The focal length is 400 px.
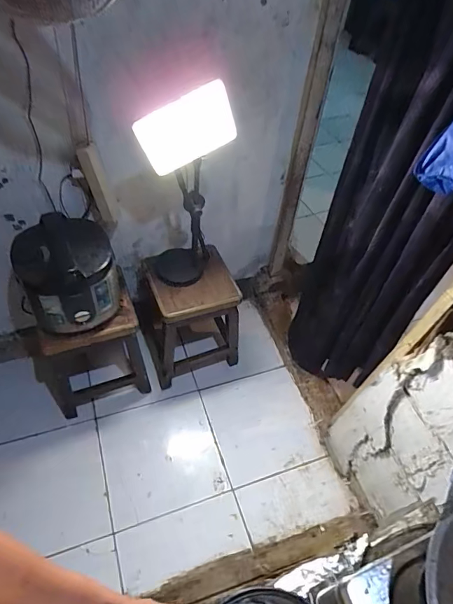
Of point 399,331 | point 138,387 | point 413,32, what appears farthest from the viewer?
point 138,387

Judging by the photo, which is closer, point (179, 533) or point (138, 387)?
point (179, 533)

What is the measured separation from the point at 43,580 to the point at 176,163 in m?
1.041

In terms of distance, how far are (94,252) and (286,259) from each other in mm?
1052

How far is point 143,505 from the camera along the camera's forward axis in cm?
135.2

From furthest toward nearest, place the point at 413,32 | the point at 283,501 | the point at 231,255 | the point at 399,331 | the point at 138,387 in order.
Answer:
1. the point at 231,255
2. the point at 138,387
3. the point at 283,501
4. the point at 399,331
5. the point at 413,32

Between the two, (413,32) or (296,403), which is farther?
(296,403)

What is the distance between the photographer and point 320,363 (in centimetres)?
168.5

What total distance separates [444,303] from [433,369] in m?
0.159

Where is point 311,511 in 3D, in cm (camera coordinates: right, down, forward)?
(29.1, 71.8, 137.6)

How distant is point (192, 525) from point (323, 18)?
1.572m

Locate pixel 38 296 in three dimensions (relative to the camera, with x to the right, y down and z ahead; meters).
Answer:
(-0.515, -0.015, 1.102)

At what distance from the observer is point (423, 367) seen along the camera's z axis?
3.214ft

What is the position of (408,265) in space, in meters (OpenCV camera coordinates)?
(0.494, -0.099, 1.086)

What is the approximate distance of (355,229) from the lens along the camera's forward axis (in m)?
1.251

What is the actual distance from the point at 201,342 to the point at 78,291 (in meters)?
0.812

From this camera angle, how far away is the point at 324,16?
3.631 feet

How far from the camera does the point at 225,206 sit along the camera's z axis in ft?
5.048

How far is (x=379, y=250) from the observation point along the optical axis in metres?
1.162

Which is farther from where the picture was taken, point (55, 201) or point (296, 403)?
point (296, 403)

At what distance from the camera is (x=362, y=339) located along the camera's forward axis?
140.9 centimetres

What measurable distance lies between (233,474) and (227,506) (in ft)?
0.365

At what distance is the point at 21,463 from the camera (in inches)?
58.62
